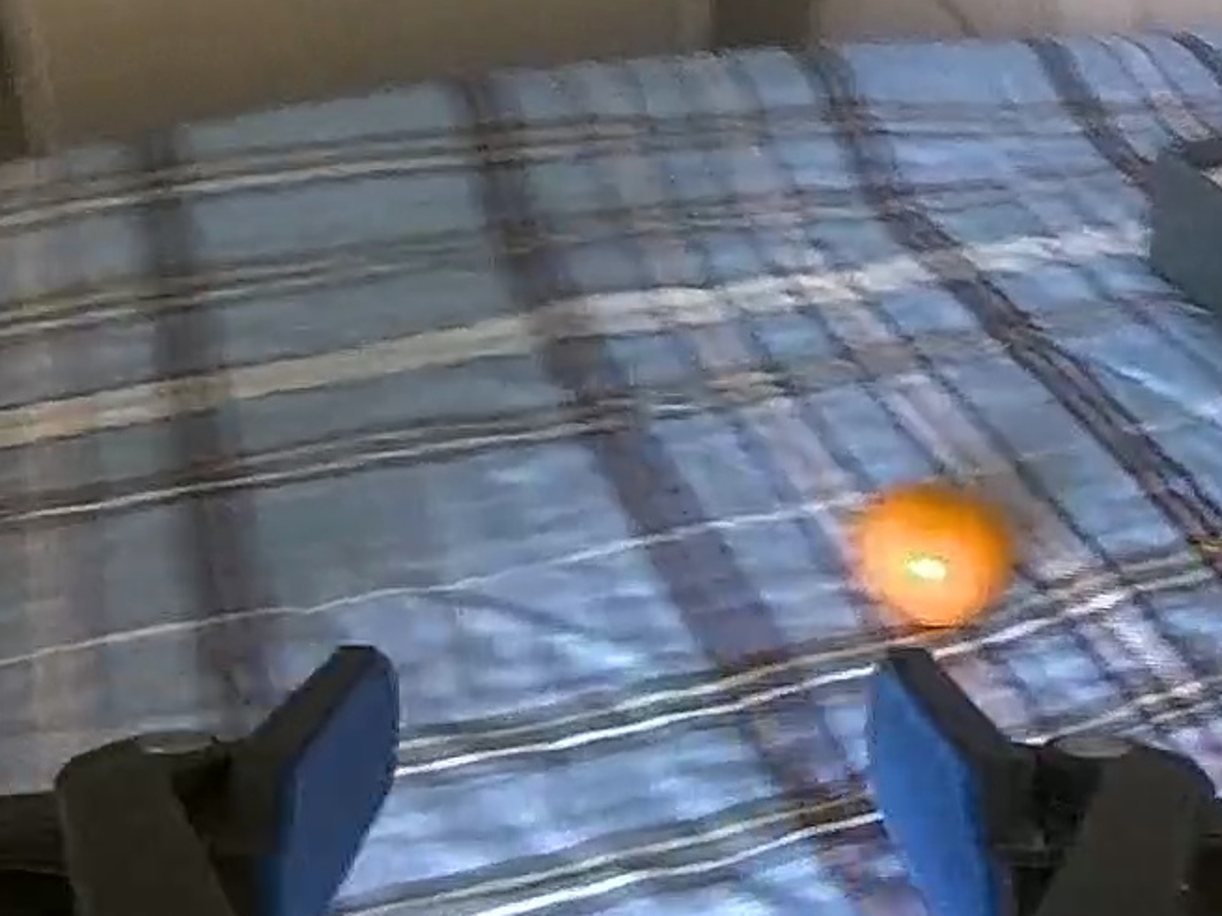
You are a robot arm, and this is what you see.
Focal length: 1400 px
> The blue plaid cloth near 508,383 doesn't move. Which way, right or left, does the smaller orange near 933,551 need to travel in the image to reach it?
left
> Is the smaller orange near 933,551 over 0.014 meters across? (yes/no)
yes
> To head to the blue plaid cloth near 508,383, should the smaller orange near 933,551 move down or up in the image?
up
